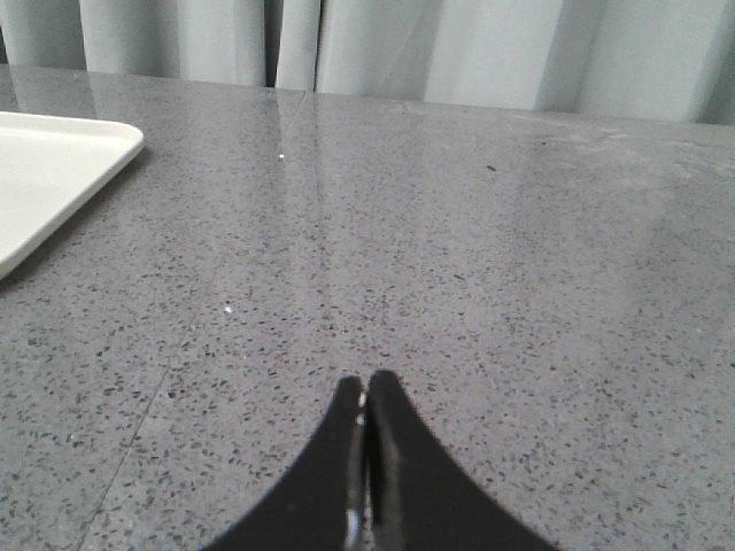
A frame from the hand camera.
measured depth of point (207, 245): 30.3cm
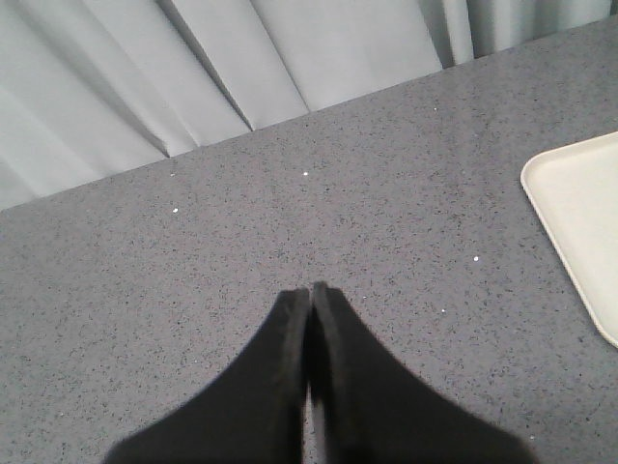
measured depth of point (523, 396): 36.5cm
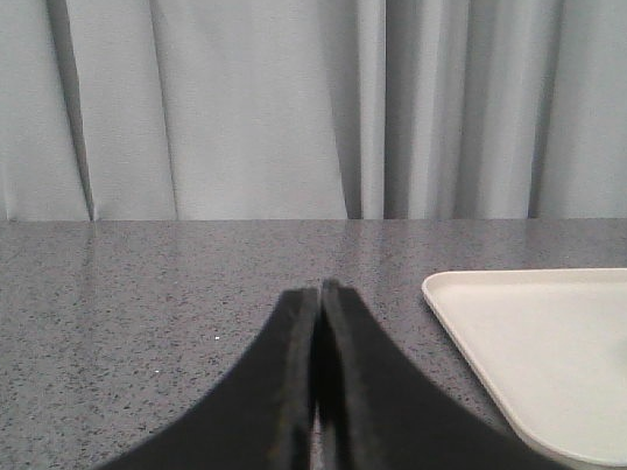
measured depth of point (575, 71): 65.2cm
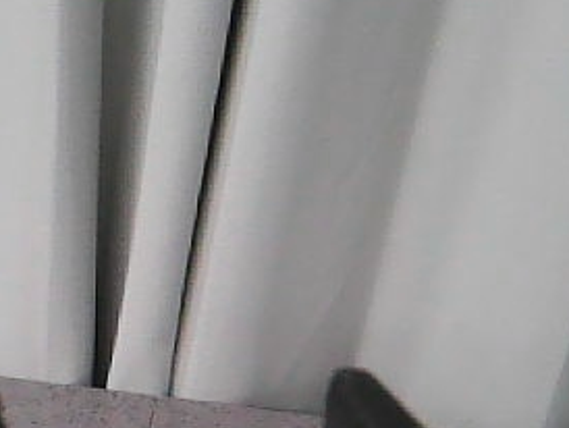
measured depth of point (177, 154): 59.2cm
